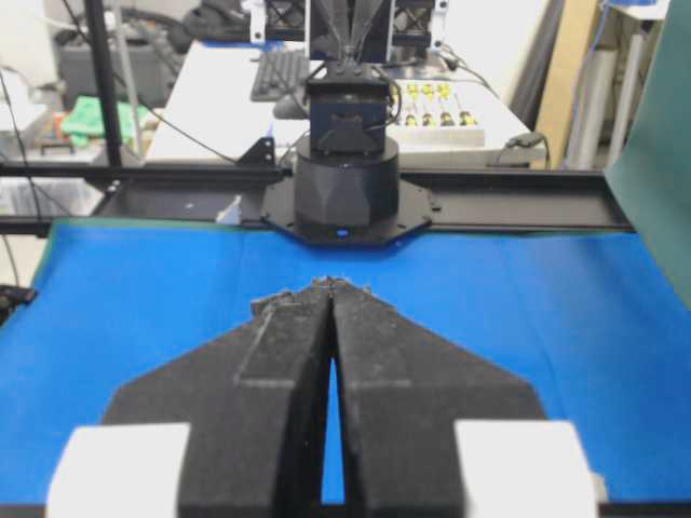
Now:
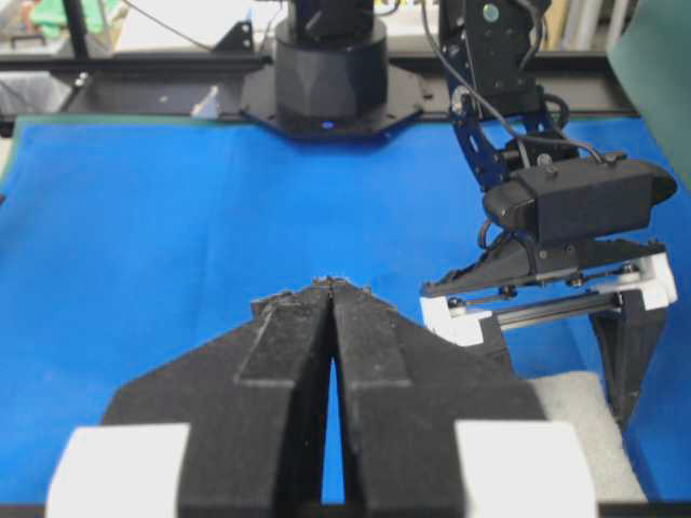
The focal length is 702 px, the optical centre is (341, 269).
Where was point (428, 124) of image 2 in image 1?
[436, 234]
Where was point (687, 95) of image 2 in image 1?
[678, 213]
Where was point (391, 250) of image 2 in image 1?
hidden
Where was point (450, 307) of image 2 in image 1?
hidden
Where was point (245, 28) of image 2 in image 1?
[268, 143]
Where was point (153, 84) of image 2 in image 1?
[181, 192]
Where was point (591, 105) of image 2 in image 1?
[588, 220]
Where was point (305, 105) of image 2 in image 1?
[321, 214]
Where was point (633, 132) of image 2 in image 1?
[629, 246]
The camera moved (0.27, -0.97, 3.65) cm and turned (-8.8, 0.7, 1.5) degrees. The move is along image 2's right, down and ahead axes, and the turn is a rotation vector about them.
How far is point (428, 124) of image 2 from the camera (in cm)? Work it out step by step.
Match in image 1: (436, 234)
Lens distortion: small
Without the rotation = (436, 234) rotated by (8.8, -0.7, -1.5) degrees = (427, 122)
Disparity in y = 122 − 124 = -2 px, too small to triangulate
Depth by eye ≈ 76.0 cm
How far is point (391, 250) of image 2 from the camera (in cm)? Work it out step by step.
Match in image 1: hidden, so can't triangulate
Depth by eye ≈ 59.2 cm
